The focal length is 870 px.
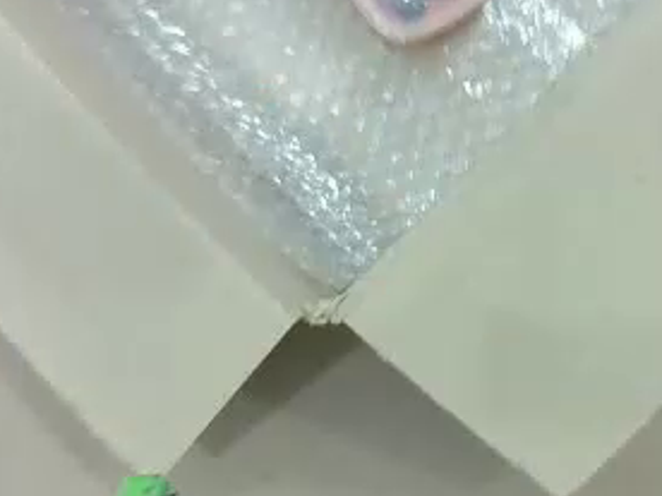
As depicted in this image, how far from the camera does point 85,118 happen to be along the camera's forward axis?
0.868ft

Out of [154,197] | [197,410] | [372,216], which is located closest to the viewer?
[154,197]

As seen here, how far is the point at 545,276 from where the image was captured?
277mm

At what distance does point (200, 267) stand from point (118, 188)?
0.121 ft

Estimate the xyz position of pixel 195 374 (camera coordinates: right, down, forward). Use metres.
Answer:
(-0.046, 0.042, 0.286)

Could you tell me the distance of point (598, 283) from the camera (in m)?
0.28

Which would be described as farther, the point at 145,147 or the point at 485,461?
the point at 485,461

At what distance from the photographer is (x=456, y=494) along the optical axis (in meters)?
0.35

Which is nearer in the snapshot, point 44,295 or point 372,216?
point 44,295

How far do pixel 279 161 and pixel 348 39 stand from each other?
0.06 meters

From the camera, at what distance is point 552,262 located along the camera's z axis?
276 millimetres

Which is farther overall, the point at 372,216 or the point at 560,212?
the point at 372,216

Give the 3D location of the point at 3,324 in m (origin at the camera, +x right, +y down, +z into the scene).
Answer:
(-0.134, 0.030, 0.337)

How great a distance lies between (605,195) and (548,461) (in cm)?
10.3

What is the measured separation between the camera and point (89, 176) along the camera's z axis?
0.896 feet

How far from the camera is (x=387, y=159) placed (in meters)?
0.35

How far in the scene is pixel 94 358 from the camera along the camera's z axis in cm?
31.2

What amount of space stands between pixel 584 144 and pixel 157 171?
134 mm

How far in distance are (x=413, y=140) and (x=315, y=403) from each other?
116 mm

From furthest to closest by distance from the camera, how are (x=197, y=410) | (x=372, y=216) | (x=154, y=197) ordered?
(x=372, y=216) → (x=197, y=410) → (x=154, y=197)

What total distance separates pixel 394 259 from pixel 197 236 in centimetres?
6.0

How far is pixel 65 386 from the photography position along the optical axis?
1.089 feet

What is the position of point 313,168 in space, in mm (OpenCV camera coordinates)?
(-8, -32, 354)
